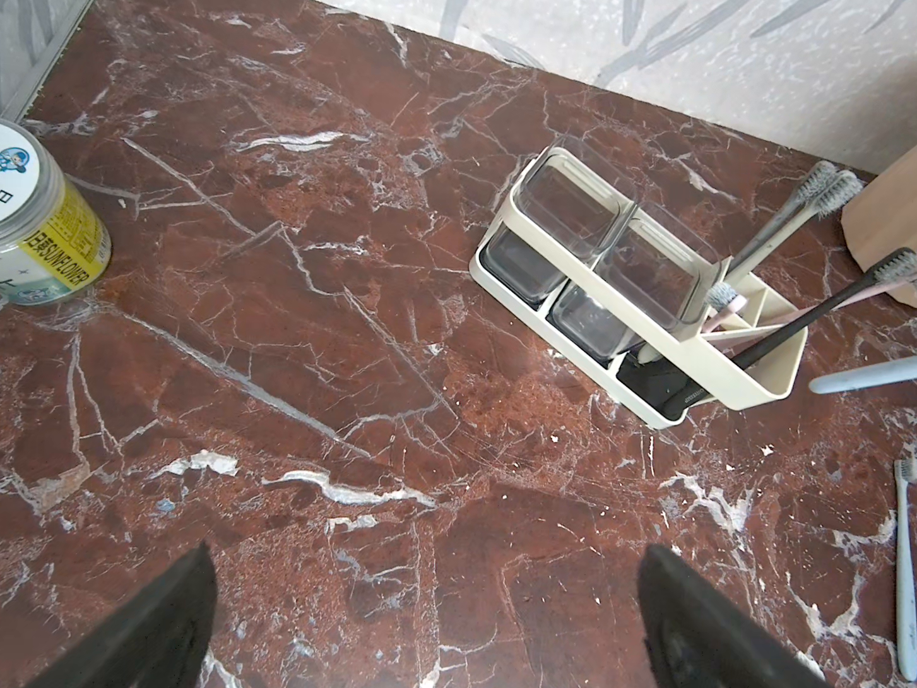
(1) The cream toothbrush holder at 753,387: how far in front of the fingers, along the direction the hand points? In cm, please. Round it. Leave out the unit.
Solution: 17
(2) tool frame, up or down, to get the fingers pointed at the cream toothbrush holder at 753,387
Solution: down
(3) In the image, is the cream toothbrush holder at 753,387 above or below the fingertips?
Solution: Above
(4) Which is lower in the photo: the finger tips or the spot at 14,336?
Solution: The finger tips
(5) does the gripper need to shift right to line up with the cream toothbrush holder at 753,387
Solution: Yes
